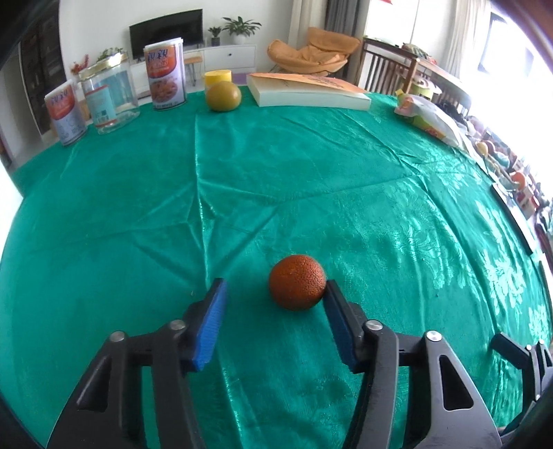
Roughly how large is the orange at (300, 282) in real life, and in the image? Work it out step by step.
Real size ≈ 3.1 cm
Opposite edges: (268, 282), (325, 282)
Size in the image = 325 - 268 = 57 px
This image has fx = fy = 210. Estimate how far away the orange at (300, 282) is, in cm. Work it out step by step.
Depth = focal length × real size / size in the image = 210 × 3.1 / 57 = 11.4 cm
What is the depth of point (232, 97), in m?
0.255
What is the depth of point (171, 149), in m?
0.213
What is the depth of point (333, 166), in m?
0.209
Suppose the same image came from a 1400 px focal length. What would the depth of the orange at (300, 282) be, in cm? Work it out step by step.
Depth = focal length × real size / size in the image = 1400 × 3.1 / 57 = 76.1 cm
